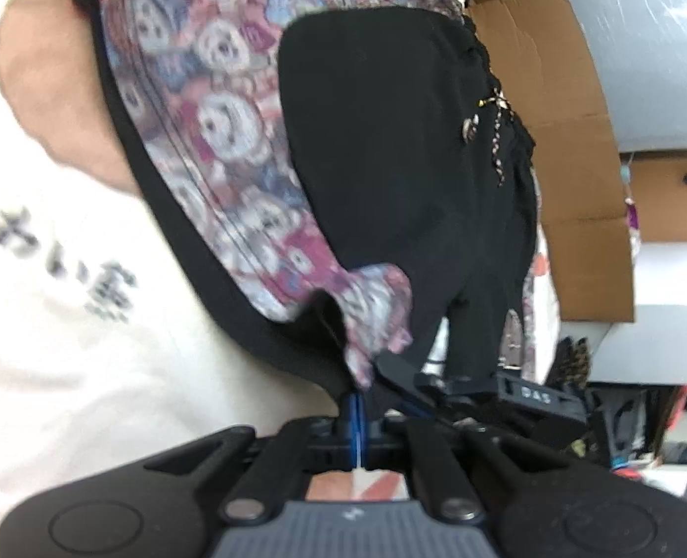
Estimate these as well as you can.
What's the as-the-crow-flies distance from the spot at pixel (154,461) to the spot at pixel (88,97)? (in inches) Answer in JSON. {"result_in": 7}
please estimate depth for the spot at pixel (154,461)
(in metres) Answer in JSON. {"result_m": 0.07}
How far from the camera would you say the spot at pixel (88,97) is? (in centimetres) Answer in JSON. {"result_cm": 13}
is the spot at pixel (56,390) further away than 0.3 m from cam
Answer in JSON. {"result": false}
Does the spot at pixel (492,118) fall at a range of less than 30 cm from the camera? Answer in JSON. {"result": false}
